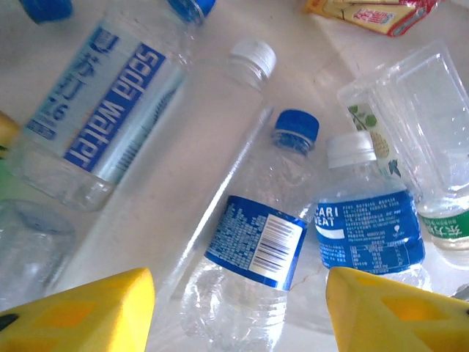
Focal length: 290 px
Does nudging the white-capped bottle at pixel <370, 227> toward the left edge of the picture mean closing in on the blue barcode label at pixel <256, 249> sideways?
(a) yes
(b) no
(a)
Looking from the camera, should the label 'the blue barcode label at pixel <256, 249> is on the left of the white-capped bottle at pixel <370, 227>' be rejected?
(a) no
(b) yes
(a)
